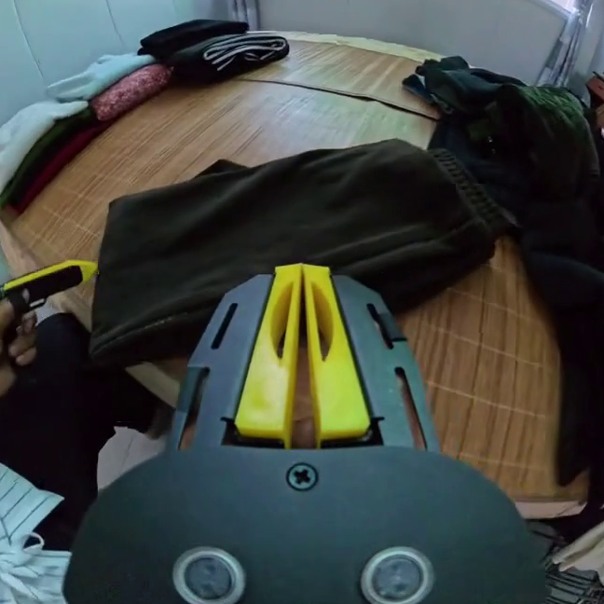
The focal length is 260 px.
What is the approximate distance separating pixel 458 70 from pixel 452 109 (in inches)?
6.18

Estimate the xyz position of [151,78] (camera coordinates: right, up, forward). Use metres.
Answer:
(-0.610, 0.863, 0.691)

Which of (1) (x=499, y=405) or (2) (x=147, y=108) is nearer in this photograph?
(1) (x=499, y=405)

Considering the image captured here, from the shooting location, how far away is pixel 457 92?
1.656 ft

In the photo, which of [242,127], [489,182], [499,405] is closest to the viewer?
[499,405]

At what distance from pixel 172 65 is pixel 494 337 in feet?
4.28

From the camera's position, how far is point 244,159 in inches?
20.07

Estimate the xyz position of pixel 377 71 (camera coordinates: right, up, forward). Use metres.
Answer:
(0.298, 0.906, 0.751)

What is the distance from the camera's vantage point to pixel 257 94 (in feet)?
2.17

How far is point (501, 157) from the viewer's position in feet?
1.41

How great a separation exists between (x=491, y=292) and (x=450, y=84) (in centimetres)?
63.4

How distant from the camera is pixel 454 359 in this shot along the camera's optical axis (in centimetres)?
31.9

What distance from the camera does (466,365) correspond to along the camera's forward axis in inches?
12.37

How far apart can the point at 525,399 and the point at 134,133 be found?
115.0cm

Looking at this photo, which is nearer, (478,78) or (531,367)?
(531,367)

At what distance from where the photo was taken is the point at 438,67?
1.690 ft

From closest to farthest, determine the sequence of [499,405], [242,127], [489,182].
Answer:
[499,405]
[489,182]
[242,127]

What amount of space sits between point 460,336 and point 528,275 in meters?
0.21

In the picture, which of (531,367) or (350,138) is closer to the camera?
(531,367)

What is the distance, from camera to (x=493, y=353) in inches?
12.49

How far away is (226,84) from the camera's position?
0.72 meters

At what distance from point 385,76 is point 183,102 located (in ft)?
2.47

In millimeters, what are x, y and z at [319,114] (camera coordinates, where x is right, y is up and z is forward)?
(44, 501, 587)
